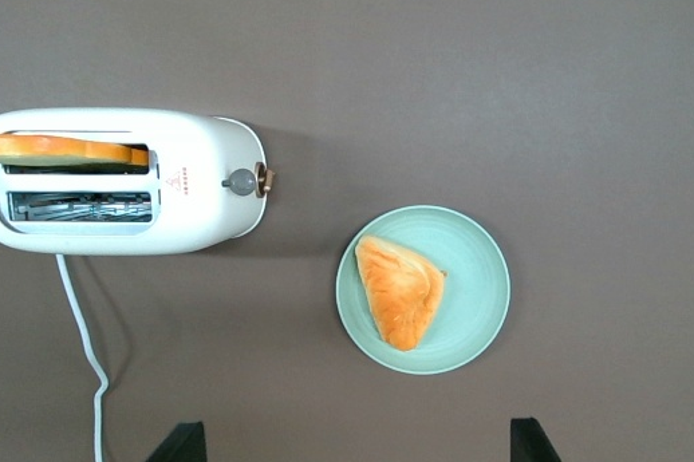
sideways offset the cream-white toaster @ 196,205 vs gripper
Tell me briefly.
165 millimetres left.
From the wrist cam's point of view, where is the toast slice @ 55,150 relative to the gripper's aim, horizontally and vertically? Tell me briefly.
That's 245 millimetres left and 89 millimetres up.
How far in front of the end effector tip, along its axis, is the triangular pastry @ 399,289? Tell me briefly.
The triangular pastry @ 399,289: 409 millimetres.
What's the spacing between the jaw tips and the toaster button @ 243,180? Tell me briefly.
About 347 millimetres straight-line.
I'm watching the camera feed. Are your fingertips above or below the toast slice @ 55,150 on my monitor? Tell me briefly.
The fingertips appear below the toast slice @ 55,150 in the shot.
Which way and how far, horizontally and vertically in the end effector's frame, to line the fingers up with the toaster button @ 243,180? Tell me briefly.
It's 128 millimetres left and 65 millimetres up.
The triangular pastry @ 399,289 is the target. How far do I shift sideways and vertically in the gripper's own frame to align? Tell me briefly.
It's 12 millimetres right and 56 millimetres down.
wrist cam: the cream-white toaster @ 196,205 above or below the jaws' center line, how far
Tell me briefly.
Offset is 44 millimetres up.
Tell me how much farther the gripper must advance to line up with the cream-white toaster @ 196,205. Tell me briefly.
Roughly 299 millimetres ahead of the tips.
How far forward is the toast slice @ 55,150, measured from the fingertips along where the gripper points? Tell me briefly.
238 millimetres in the pointing direction.
